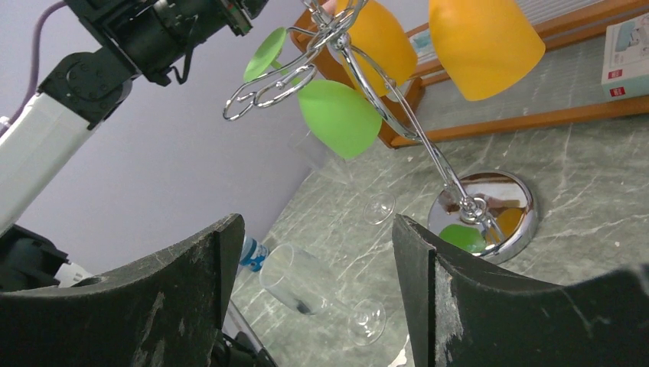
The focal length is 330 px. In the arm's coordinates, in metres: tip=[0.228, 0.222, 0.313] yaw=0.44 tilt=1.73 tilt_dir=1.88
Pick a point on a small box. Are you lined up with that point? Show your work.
Small box: pixel (625, 74)
Going straight down, the gripper lands: below the image
Offset right in the image ≈ 0.247 m
Offset up in the image ≈ 0.268 m
Image right, in the arm's axes = (cos(yaw), sin(yaw)) = (cos(0.44), sin(0.44)) = (0.905, 0.426)
Image up, in the arm's axes = (-sin(yaw), cos(yaw)) = (-0.426, 0.905)
Move = offset right * image right + offset up * image up = 0.247 * (0.905, 0.426) + 0.268 * (-0.426, 0.905) = (0.109, 0.348) m
Goal = tip + move = (0.228, 0.222) + (0.109, 0.348) = (0.337, 0.570) m
Distance to move = sqrt(0.109^2 + 0.348^2) = 0.365 m
Lined up (within 0.02 m)? 0.365 >= 0.02, so no
